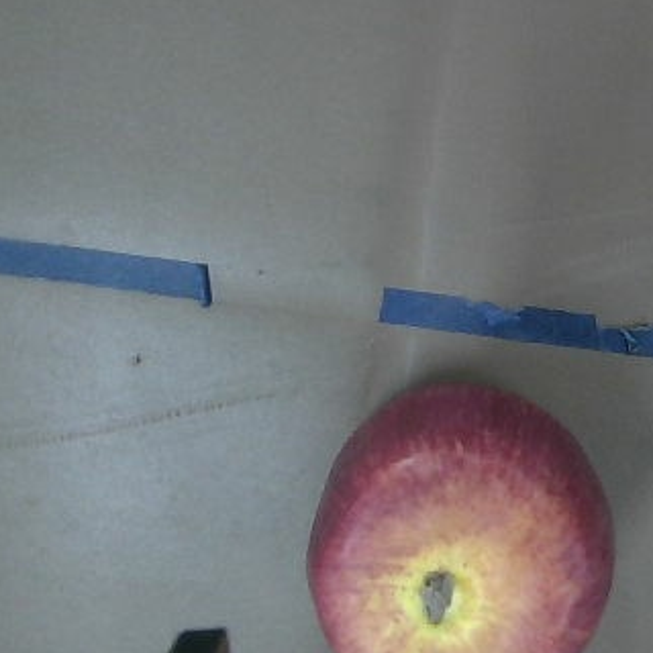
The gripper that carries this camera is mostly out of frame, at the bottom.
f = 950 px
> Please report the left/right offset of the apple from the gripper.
left: 0.9 centimeters
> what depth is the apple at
20.4 centimeters
